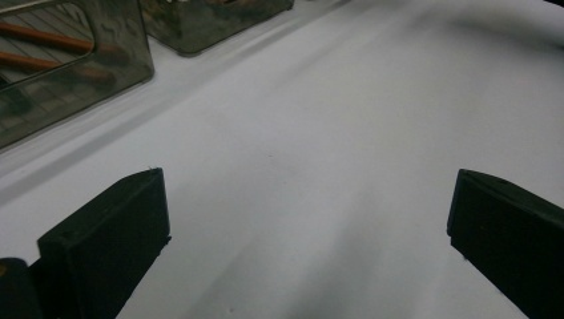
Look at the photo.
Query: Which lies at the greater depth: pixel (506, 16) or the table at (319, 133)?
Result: pixel (506, 16)
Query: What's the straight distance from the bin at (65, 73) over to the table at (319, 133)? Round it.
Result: 6 in
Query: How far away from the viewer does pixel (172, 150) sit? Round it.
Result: 6 in
